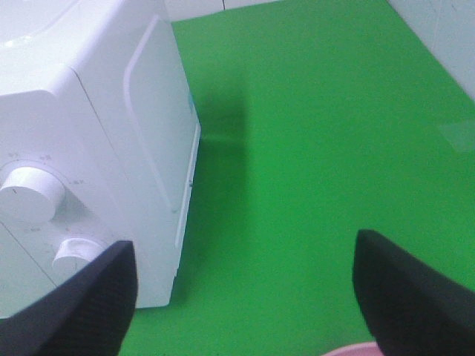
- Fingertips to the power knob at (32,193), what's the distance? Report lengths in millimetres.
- Around 173 mm, I'd say.
